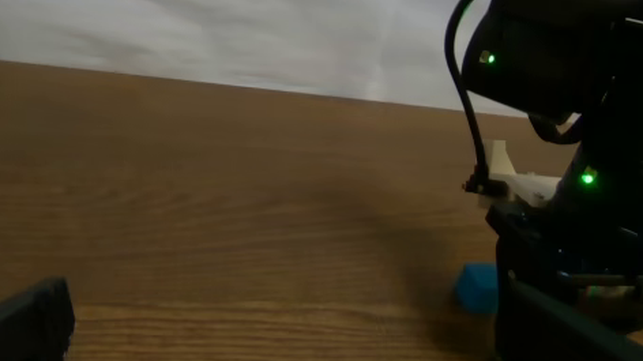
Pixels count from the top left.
Give me the fingertip distance to the blue cube located at (478, 288). Don't use digits. -> Twenty-nine centimetres
